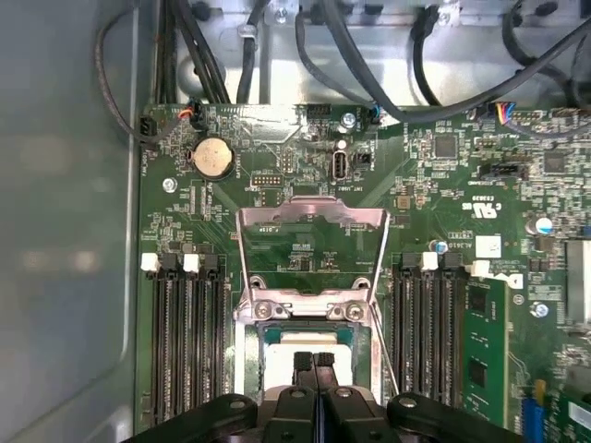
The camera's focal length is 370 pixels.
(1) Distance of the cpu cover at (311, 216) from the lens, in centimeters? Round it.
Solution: 19 centimeters
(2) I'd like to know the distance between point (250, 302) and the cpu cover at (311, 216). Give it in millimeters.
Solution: 55 millimeters
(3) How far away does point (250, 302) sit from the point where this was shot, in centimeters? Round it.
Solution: 19 centimeters
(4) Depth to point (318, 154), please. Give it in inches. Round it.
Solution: 8 inches
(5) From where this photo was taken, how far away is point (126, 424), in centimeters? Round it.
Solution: 19 centimeters
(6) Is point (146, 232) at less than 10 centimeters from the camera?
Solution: No
